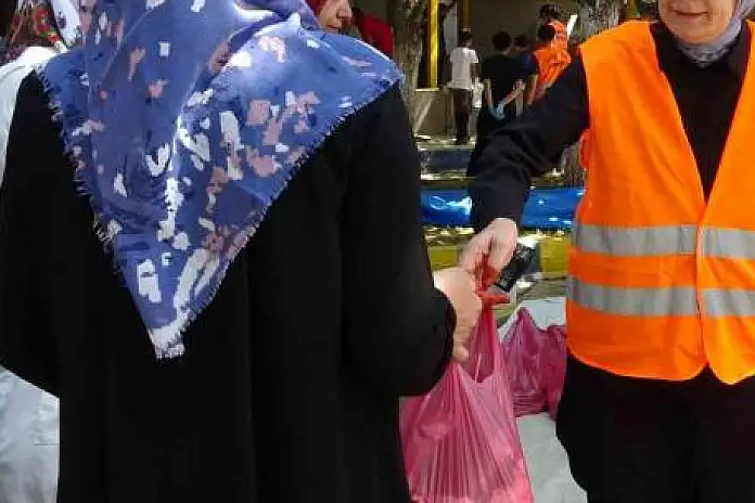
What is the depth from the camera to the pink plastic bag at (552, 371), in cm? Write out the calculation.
Opposite edges: (554, 325), (554, 418)
True size across the line of sight ≈ 32.0 cm
Size in the image = 418 − 325 = 93 px
Focal length ≈ 1070 px
Distance = focal length × true size / size in the image = 1070 × 32.0 / 93 = 368.2 cm
